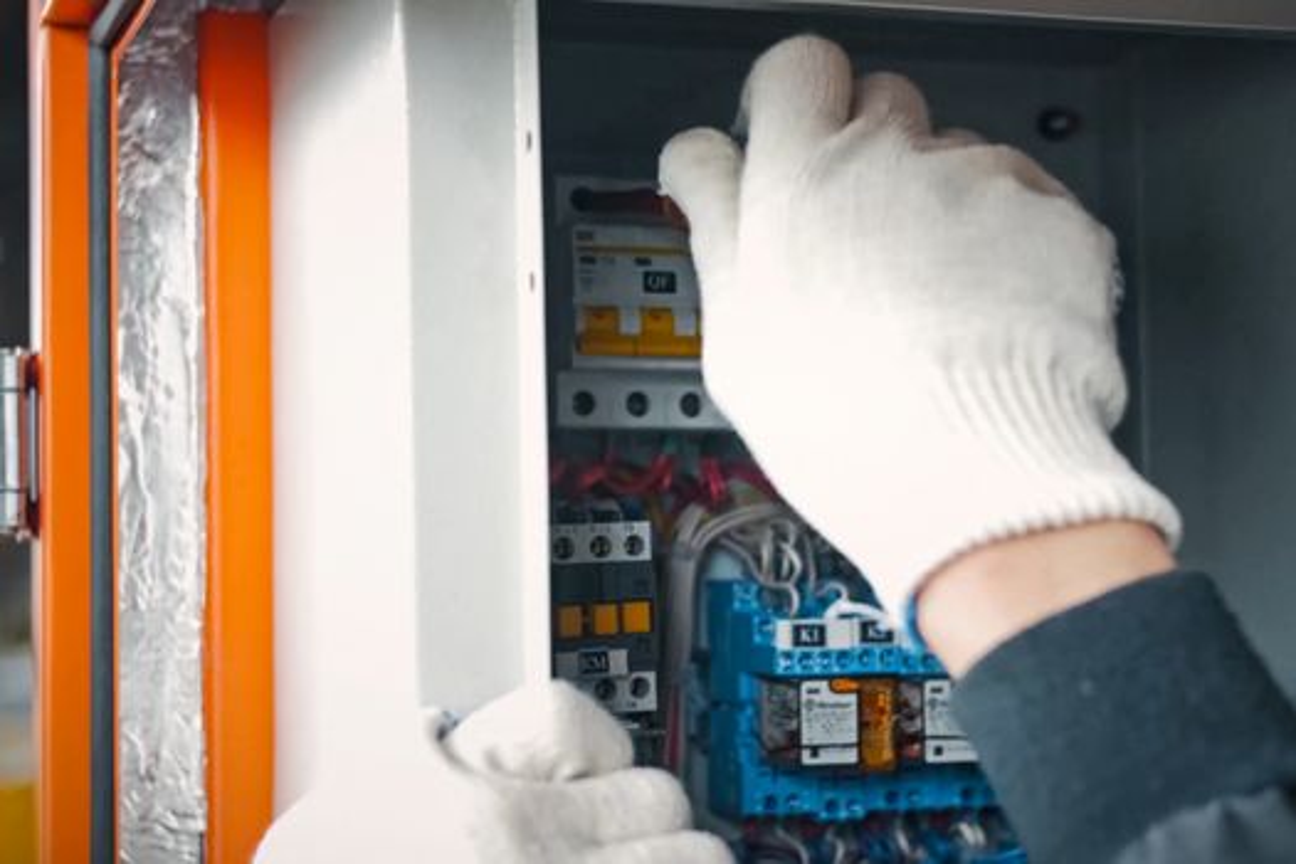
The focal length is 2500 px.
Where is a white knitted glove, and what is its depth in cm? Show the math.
Position in the image: (904, 319)
Endpoints: (746, 87), (1047, 527)
Size in the image = sqrt((1047 - 746)^2 + (527 - 87)^2) = 533 px
Real size: about 16.0 cm
Distance = focal length * real size / size in the image = 2500 * 16.0 / 533 = 75.0 cm
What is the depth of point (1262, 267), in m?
1.02
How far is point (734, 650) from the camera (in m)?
1.04
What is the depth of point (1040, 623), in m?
0.66
